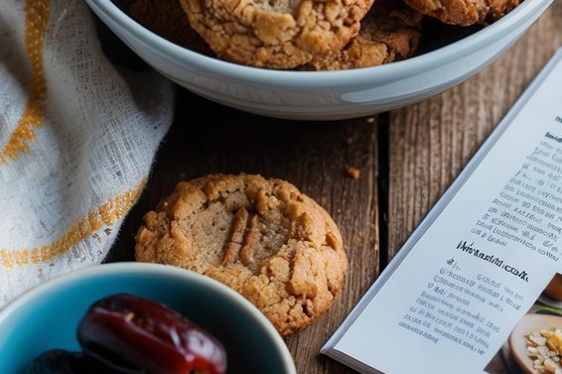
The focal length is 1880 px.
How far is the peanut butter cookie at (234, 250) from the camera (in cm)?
63.9
